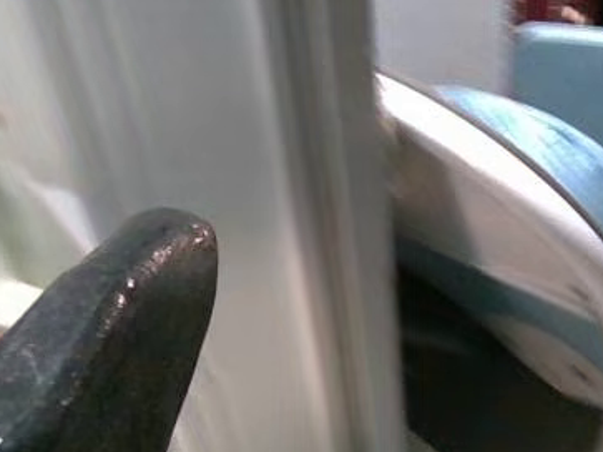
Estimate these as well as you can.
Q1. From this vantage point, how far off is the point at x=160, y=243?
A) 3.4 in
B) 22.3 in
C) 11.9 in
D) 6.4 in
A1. A

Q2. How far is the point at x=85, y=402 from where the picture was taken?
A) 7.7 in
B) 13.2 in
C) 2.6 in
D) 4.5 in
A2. C

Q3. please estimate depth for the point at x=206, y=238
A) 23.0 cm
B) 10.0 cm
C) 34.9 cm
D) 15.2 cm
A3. B

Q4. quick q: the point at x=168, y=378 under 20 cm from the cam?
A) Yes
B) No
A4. A

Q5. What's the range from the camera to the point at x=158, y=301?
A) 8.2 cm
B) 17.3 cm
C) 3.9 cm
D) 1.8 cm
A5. A

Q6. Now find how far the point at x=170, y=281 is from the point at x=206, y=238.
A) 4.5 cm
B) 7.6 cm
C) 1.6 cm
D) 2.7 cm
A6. C

